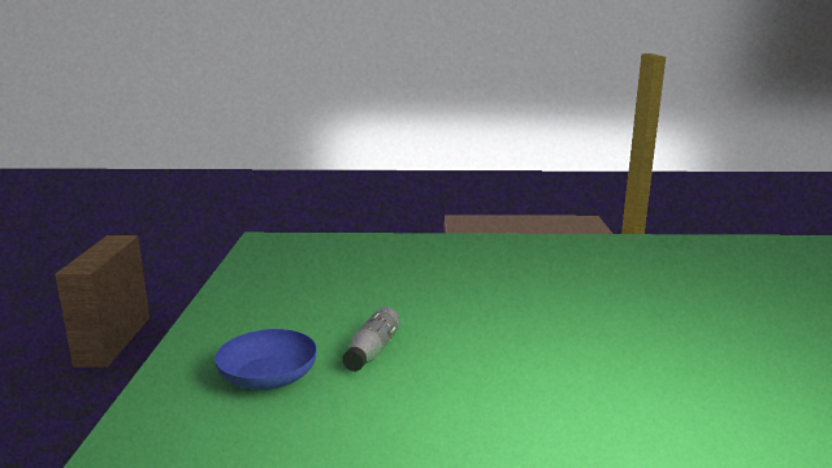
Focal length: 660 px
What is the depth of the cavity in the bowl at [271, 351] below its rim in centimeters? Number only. 3.1
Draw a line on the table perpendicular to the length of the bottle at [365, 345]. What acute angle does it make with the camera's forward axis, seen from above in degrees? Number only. 72
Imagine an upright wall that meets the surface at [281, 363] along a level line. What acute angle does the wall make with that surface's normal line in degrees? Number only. 1
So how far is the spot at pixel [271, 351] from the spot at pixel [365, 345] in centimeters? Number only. 14.3
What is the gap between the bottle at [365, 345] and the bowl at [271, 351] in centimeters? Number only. 3.5
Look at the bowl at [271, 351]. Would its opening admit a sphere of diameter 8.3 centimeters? yes
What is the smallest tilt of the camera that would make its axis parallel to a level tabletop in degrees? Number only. 19
